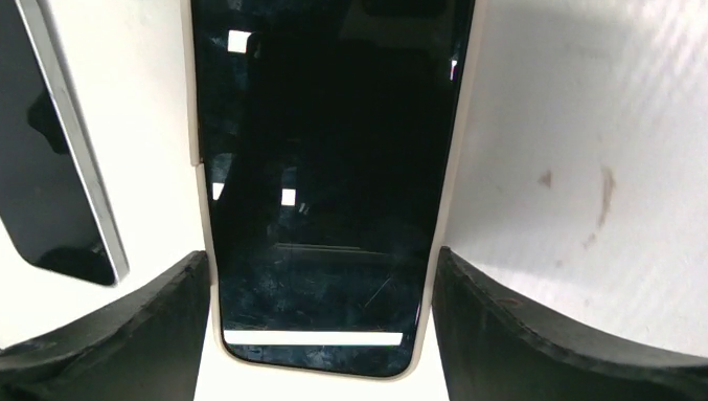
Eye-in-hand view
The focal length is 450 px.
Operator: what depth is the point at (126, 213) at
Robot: 19.7 centimetres
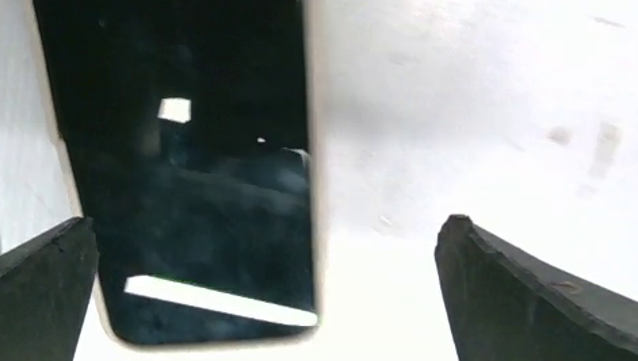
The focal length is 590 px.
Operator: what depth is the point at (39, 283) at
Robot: 10.8 centimetres
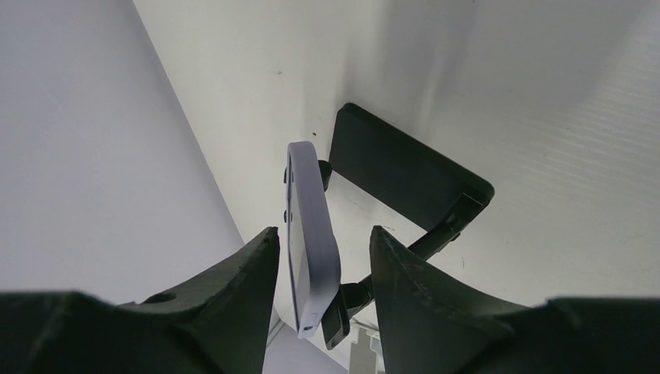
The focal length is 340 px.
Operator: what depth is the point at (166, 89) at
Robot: 39.4 centimetres
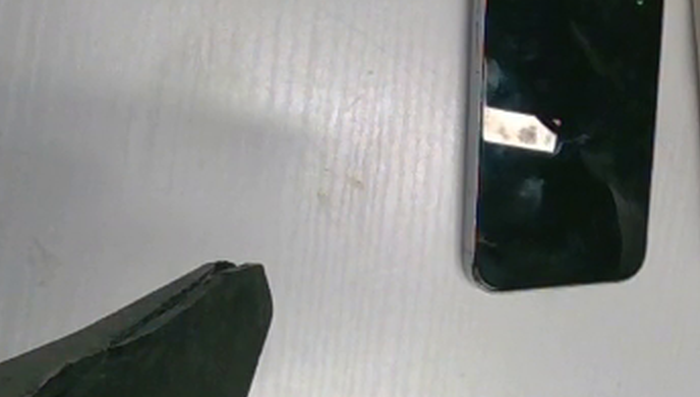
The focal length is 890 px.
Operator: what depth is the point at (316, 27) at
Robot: 26.8 centimetres
